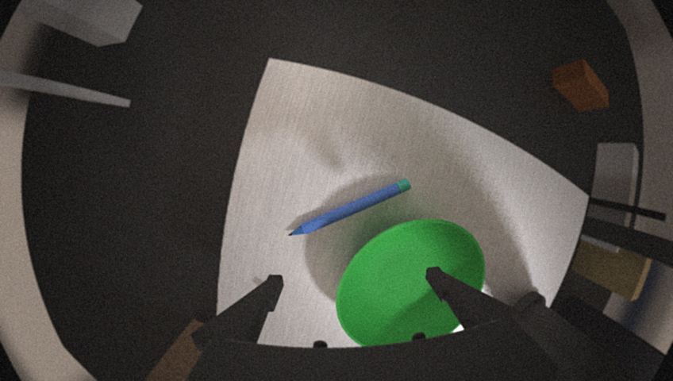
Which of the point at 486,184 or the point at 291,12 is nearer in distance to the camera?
the point at 486,184

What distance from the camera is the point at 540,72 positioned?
97.7cm

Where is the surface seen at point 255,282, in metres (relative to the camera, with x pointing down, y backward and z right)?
(0.101, -0.228, -0.089)

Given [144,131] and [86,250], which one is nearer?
[144,131]

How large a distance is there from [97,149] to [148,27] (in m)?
0.91

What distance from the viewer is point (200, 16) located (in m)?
0.89

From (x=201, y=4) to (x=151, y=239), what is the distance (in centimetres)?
145.0

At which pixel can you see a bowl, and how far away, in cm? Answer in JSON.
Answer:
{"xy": [399, 284], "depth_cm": 22.8}

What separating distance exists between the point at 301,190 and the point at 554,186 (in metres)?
0.35

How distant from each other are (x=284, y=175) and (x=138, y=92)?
147.7cm

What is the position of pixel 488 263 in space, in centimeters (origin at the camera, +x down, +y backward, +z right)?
(9.3, -23.4, 19.2)

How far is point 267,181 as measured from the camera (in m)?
0.21

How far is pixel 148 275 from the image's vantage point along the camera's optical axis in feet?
3.50

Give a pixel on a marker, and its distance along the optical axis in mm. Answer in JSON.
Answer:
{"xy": [352, 208], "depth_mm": 209}

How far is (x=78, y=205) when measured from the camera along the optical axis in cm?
99.2

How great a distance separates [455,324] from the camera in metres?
0.20

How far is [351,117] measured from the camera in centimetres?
21.0

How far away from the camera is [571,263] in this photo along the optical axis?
3.835 ft

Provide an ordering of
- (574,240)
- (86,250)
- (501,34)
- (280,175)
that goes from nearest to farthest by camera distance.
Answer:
(280,175) → (574,240) → (501,34) → (86,250)
